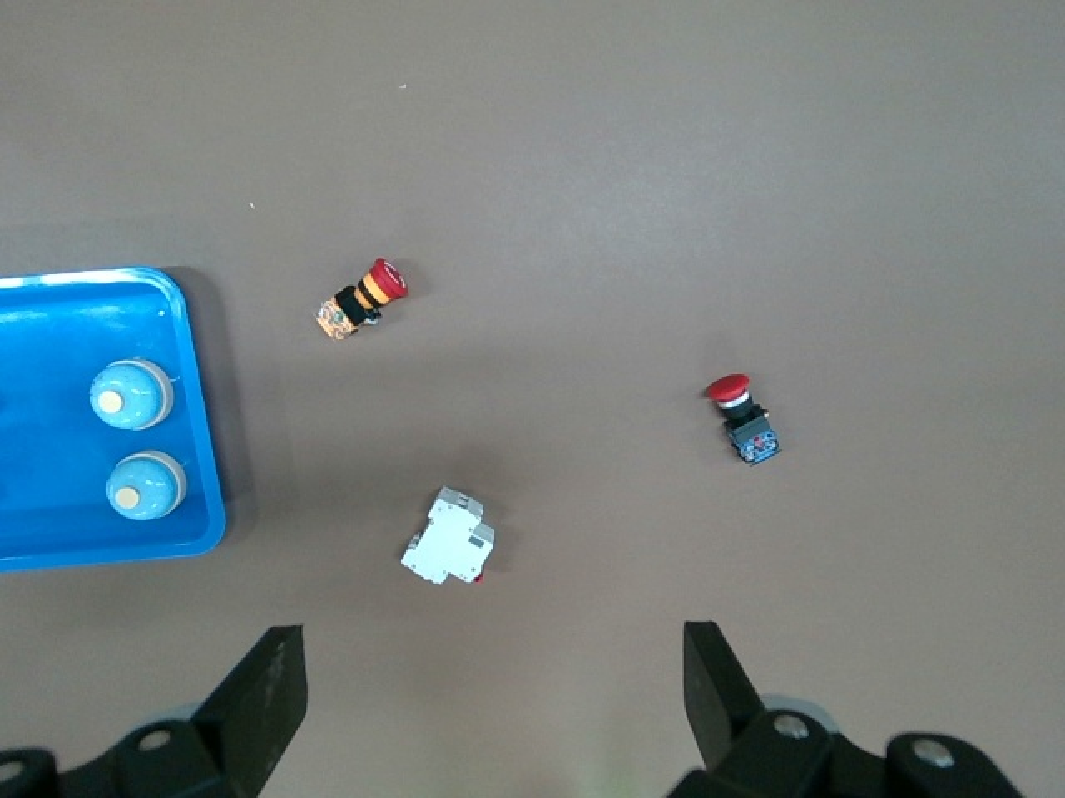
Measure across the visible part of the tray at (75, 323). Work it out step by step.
Physical size ~ 26.2 cm
Edges: (89, 272), (114, 560)
Size in the image = sqrt((114 - 89)**2 + (560 - 272)**2) = 289 px
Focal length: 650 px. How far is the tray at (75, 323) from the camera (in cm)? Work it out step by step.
Distance = focal length * physical size / size in the image = 650 * 26.2 / 289 = 58.9 cm
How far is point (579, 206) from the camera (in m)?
0.56
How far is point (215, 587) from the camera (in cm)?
63.4
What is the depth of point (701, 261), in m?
0.57
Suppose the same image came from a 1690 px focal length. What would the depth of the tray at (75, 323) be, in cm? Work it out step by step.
Distance = focal length * physical size / size in the image = 1690 * 26.2 / 289 = 153.2 cm
